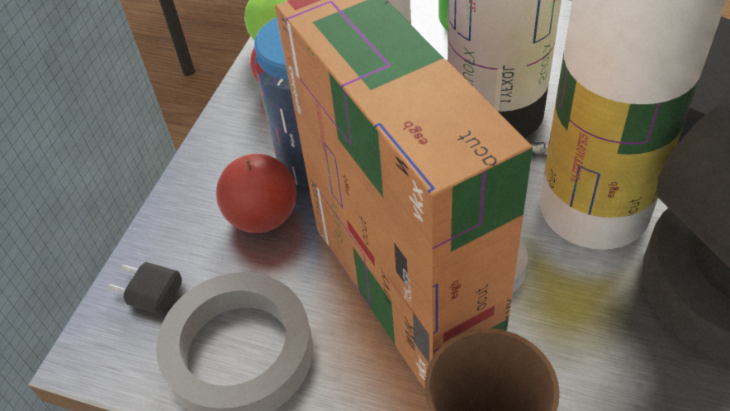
the box at [405, 171] camera range - 390 mm.
the charger at [150, 287] ↔ the spot at pixel [708, 108] distance - 464 mm.
closer to camera (the spot at pixel [356, 132] vs the charger at [150, 287]) - The spot at pixel [356, 132].
farthest of the spot at pixel [4, 183] and the spot at pixel [708, 108] - The spot at pixel [4, 183].
